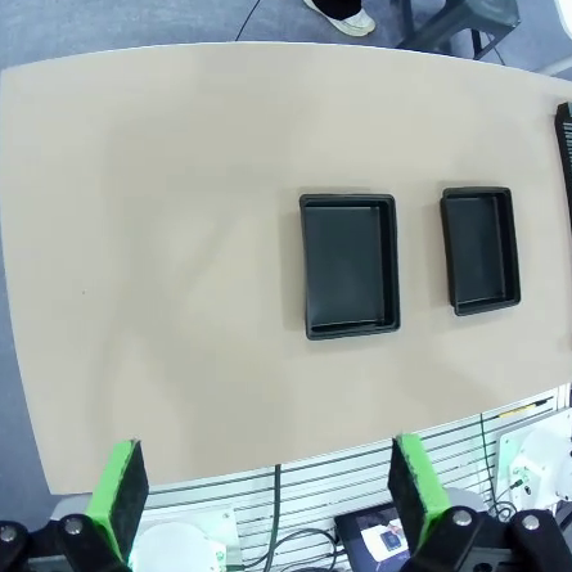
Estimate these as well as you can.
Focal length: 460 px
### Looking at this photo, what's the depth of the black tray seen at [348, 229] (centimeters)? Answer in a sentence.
The black tray seen at [348, 229] is at a depth of 63.0 cm.

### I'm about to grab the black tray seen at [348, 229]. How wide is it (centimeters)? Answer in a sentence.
Side to side, the width of the black tray seen at [348, 229] is about 12.7 cm.

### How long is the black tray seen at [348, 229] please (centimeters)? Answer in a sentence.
Along its longest axis, the black tray seen at [348, 229] measures 18.8 cm.

